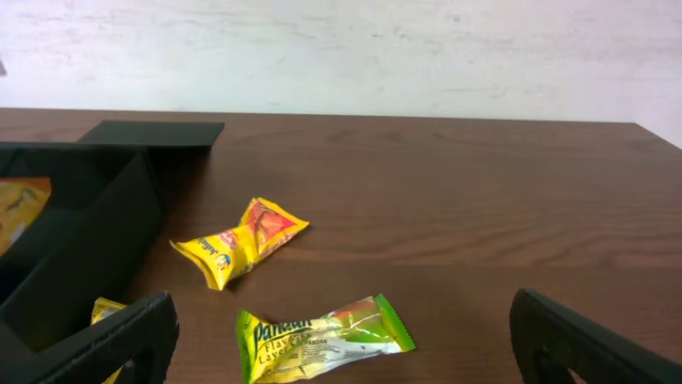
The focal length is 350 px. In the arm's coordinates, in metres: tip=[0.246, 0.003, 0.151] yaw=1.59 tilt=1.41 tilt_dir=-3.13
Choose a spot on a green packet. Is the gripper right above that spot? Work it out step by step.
Green packet: at (294, 350)
Where the gripper would land: below the image
Offset right in the image ≈ -0.028 m
Offset up in the image ≈ 0.073 m
Image right, in the arm's axes = (cos(yaw), sin(yaw)) = (cos(1.59), sin(1.59)) = (-0.019, 1.000)
Image up, in the arm's axes = (-sin(yaw), cos(yaw)) = (-1.000, -0.019)
Move = offset right * image right + offset up * image up = -0.028 * (-0.019, 1.000) + 0.073 * (-1.000, -0.019) = (-0.072, -0.029) m
Goal = tip + move = (0.246, 0.003) + (-0.072, -0.029) = (0.174, -0.026) m
Distance to move = sqrt((-0.072)^2 + (-0.029)^2) = 0.078 m
Lined up (within 0.02 m)? 0.078 >= 0.02, so no
